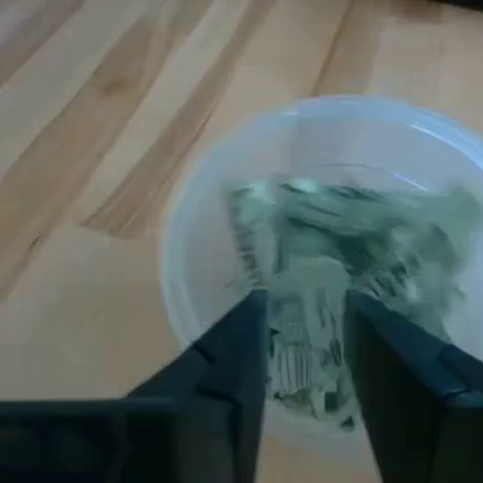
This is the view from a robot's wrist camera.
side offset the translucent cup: 1.0 in right.
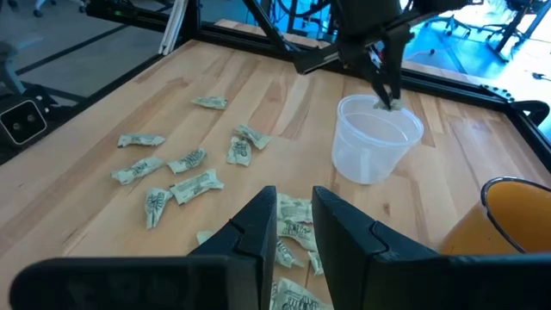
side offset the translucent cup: 3.6 in right.
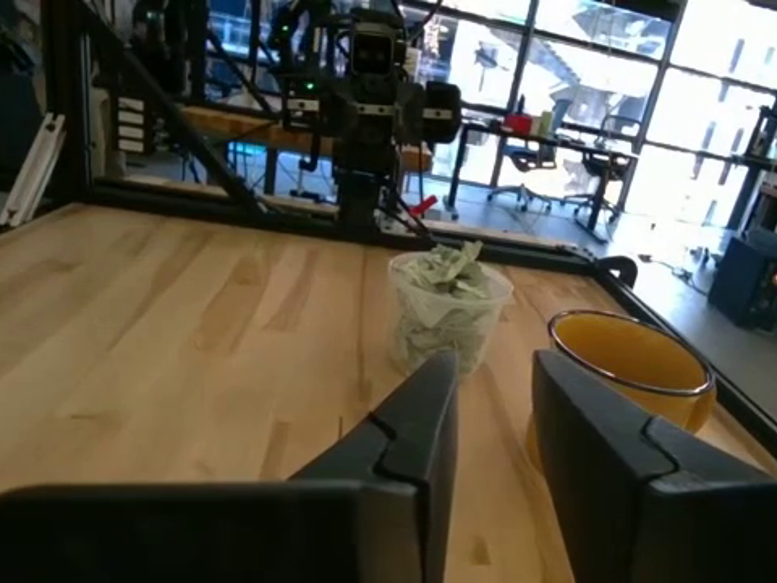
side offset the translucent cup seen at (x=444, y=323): 0.8 in left.
